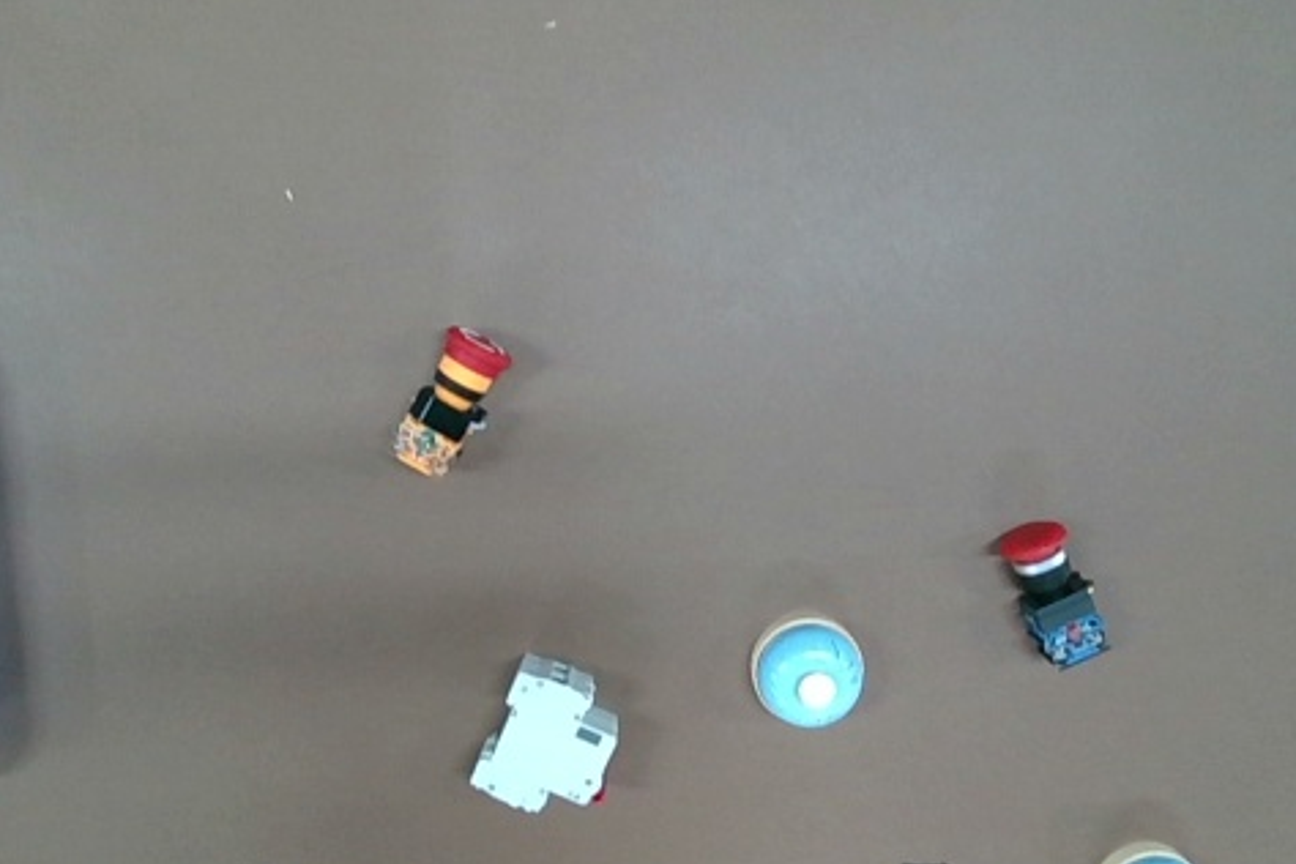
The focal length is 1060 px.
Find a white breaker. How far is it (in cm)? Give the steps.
Location: (545, 739)
Edge pixels: (523, 810), (584, 673)
Size in the image = sqrt((584 - 523)**2 + (810 - 673)**2) = 150 px
Physical size ~ 8.4 cm
Depth = focal length * physical size / size in the image = 1060 * 8.4 / 150 = 59.4 cm
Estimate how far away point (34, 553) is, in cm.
60.3
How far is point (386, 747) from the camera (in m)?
0.626
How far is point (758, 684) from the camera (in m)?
0.598
